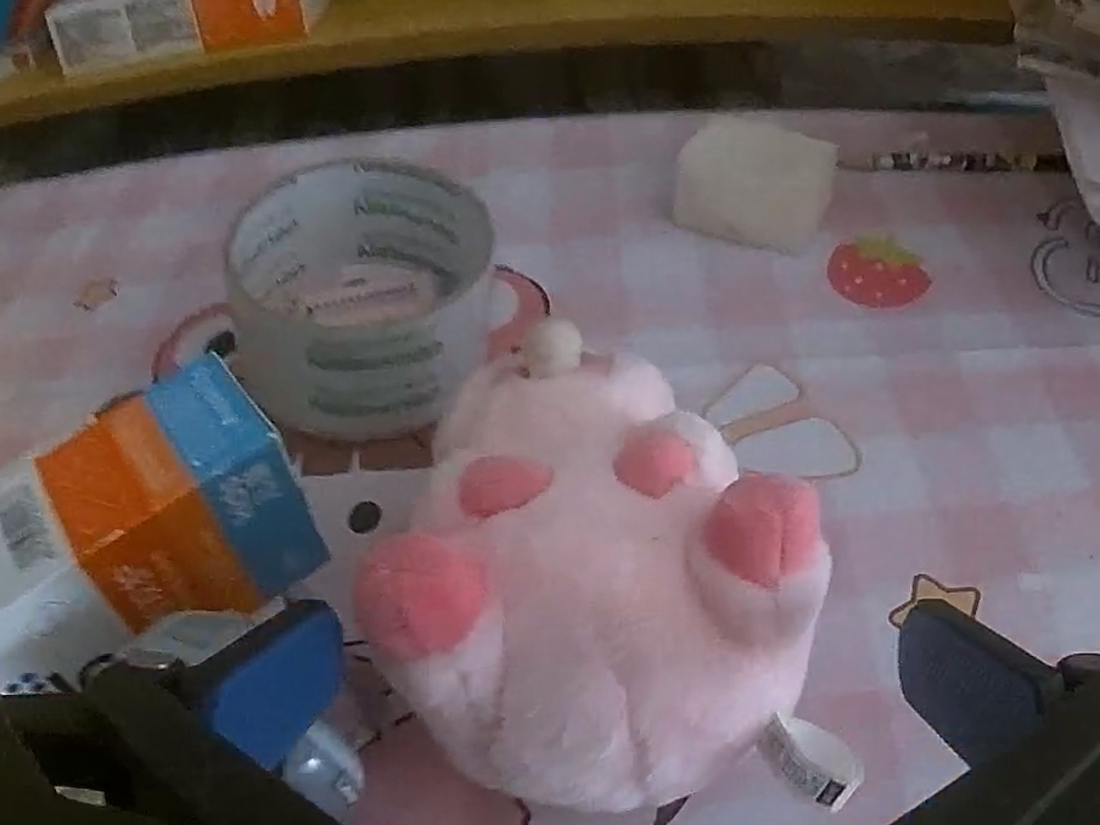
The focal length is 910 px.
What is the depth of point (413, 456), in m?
0.262
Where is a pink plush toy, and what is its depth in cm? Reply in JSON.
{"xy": [610, 594], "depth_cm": 15.2}
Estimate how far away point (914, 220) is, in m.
0.335
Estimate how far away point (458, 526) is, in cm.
16.2
